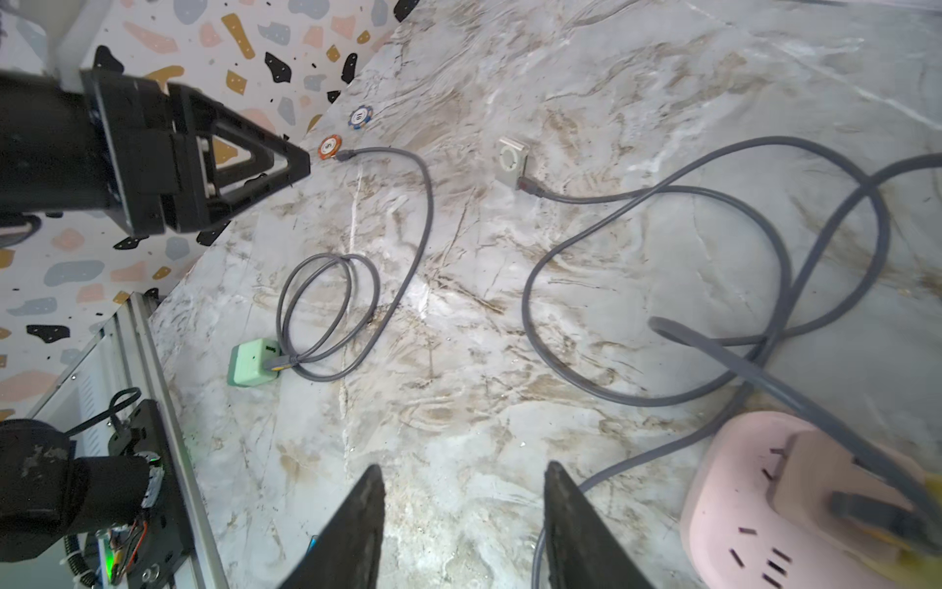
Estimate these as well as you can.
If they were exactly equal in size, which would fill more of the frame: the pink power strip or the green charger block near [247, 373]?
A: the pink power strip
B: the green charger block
A
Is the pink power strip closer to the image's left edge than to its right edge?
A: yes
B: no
B
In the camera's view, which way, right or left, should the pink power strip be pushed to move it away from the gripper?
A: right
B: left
A
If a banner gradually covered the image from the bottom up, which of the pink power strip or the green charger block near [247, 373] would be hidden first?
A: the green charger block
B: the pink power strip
B
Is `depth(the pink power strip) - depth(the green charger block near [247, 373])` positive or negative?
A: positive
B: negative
B
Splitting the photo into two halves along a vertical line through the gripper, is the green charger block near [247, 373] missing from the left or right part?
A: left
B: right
B
